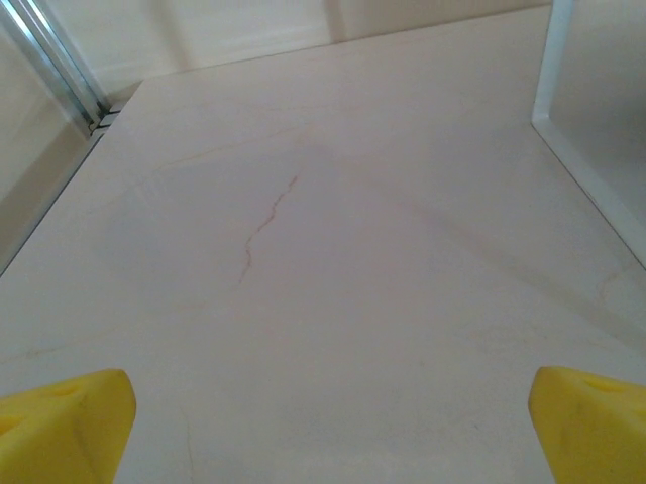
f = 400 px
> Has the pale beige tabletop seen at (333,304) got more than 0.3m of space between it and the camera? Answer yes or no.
No.
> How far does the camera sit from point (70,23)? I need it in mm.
~414mm.
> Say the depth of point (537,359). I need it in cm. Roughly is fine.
~17cm.
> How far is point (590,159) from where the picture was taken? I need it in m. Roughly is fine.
~0.24m.
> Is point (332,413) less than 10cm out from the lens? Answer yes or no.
No.
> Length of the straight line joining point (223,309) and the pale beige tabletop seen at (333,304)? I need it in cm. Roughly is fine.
~6cm.
